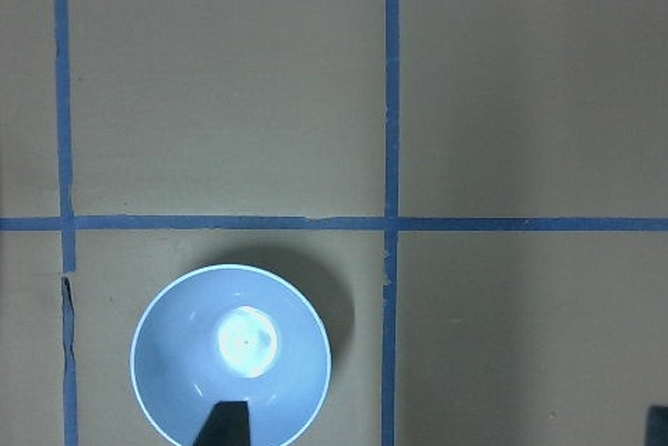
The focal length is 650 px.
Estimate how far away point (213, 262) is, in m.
0.494
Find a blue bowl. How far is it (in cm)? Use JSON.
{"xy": [227, 334], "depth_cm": 49.2}
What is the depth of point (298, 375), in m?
0.479
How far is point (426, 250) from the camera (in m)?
0.491
